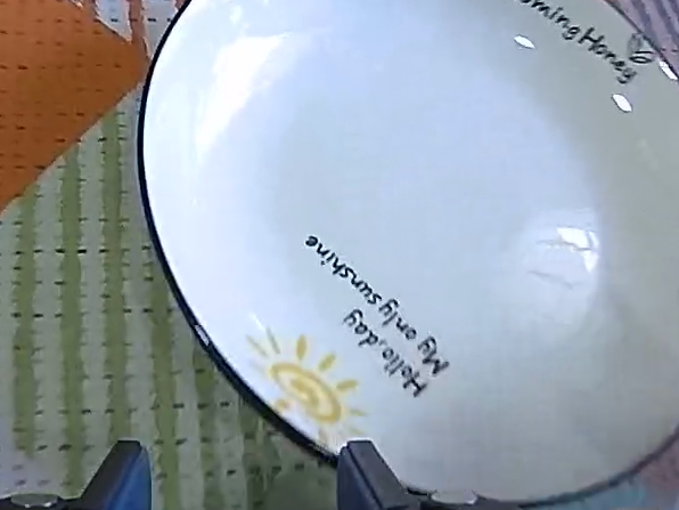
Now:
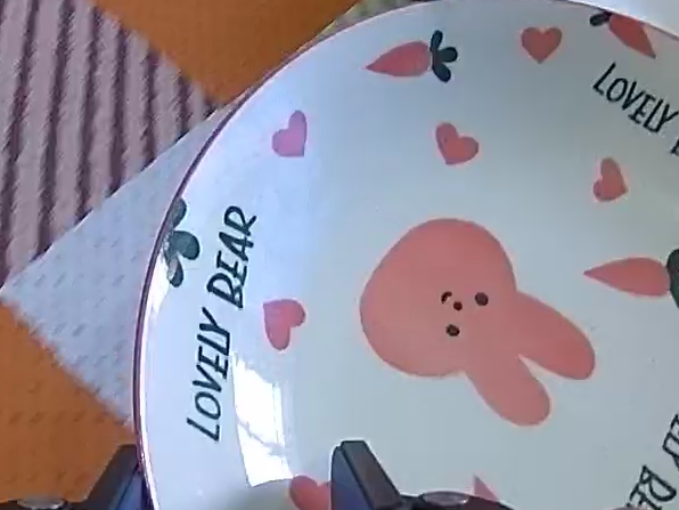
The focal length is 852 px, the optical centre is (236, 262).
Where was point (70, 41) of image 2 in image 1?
out of view
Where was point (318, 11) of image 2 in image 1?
[43, 139]
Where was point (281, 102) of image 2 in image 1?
out of view
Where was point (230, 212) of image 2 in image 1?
out of view
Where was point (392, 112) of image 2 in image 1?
out of view
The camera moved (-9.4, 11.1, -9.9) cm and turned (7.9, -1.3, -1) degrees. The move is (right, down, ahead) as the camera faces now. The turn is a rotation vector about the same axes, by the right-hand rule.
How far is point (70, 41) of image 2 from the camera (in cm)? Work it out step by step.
Same point in image 1: out of view, so can't triangulate
Estimated depth ~ 34.3 cm
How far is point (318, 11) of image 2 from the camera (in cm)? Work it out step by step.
Same point in image 1: (43, 139)
Lens distortion: too large to triangulate
Estimated depth ~ 37.6 cm
